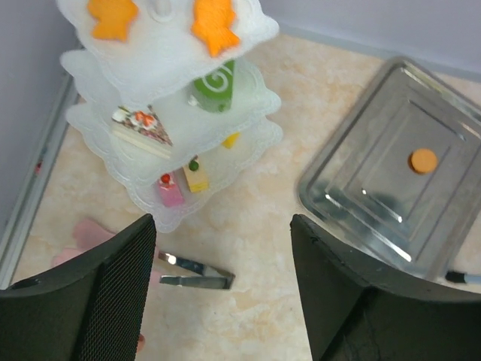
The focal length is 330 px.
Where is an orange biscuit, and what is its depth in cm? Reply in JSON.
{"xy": [214, 14], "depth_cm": 26.4}
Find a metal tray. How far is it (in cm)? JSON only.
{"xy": [397, 212], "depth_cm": 51.8}
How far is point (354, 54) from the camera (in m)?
0.588
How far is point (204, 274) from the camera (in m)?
0.471
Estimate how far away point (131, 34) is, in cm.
26.4
